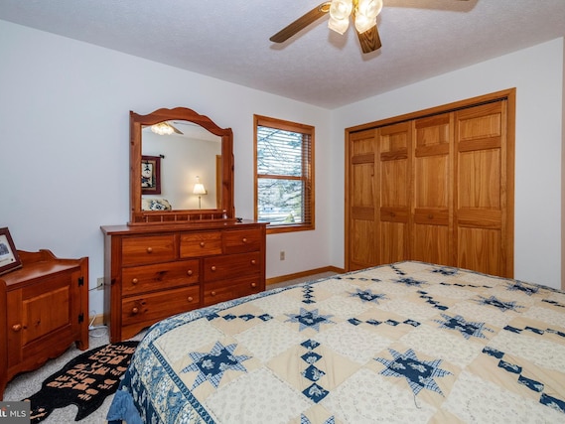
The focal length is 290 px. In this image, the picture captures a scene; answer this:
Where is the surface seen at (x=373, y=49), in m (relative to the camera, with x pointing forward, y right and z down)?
(1.91, 0.60, -1.07)

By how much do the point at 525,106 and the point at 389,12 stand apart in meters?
1.62

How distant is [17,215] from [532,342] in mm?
3236

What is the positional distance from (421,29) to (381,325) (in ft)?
7.71

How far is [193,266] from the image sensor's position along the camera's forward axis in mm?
2570

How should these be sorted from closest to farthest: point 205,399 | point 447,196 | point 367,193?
1. point 205,399
2. point 447,196
3. point 367,193

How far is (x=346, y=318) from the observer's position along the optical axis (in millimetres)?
1244

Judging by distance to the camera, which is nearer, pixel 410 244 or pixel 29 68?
pixel 29 68

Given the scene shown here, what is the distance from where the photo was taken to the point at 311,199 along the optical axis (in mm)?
4256

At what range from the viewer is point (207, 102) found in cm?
321

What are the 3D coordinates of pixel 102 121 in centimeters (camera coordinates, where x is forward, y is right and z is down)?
(260, -162, -81)

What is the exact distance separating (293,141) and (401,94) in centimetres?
148

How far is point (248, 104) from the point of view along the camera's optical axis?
140 inches

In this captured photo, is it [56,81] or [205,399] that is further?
[56,81]

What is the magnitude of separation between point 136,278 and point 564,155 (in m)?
3.78

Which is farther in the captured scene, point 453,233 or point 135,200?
point 453,233

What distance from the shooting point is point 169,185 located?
2.84 metres

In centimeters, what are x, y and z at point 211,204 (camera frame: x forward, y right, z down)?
(312, -77, -9)

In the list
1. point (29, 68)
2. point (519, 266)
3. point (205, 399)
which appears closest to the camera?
point (205, 399)

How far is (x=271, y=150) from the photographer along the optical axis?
152 inches

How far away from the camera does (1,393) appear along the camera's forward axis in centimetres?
157

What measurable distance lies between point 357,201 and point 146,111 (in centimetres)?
288

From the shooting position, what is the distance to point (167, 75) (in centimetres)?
294
